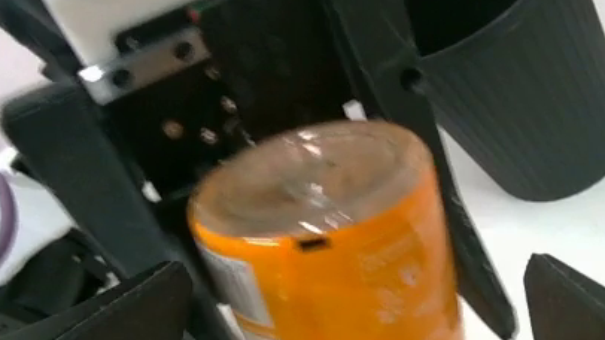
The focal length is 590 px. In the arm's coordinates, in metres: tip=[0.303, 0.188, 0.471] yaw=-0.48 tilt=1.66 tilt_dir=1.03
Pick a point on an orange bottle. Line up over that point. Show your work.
Orange bottle: at (337, 309)
Going straight down, the gripper lands at: (356, 269)
Offset right in the image ~ -0.009 m
Offset up in the image ~ -0.007 m
Image right, in the arm's axes = (cos(yaw), sin(yaw)) = (cos(-0.48), sin(-0.48)) = (0.887, -0.462)
Image up, in the arm's axes = (-sin(yaw), cos(yaw)) = (0.462, 0.887)
Move = offset right * image right + offset up * image up = -0.009 * (0.887, -0.462) + (-0.007) * (0.462, 0.887) = (-0.011, -0.002) m
Goal = tip + move = (0.303, 0.188) + (-0.011, -0.002) = (0.292, 0.186) m
Length of the move = sqrt((-0.011)**2 + (-0.002)**2) = 0.011 m
Already lined up (within 0.02 m)? 0.011 < 0.02, so yes
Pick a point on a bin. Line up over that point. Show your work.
Bin: at (531, 78)
Going straight down, the gripper lands at: (356, 269)
Offset right in the image ~ 0.024 m
Offset up in the image ~ 0.371 m
Image right, in the arm's axes = (cos(yaw), sin(yaw)) = (cos(-0.48), sin(-0.48)) = (0.887, -0.462)
Image up, in the arm's axes = (-sin(yaw), cos(yaw)) = (0.462, 0.887)
Move = offset right * image right + offset up * image up = 0.024 * (0.887, -0.462) + 0.371 * (0.462, 0.887) = (0.193, 0.318) m
Goal = tip + move = (0.303, 0.188) + (0.193, 0.318) = (0.496, 0.506) m
Length of the move = sqrt(0.193**2 + 0.318**2) = 0.372 m
Already lined up (within 0.02 m)? 0.372 >= 0.02, so no
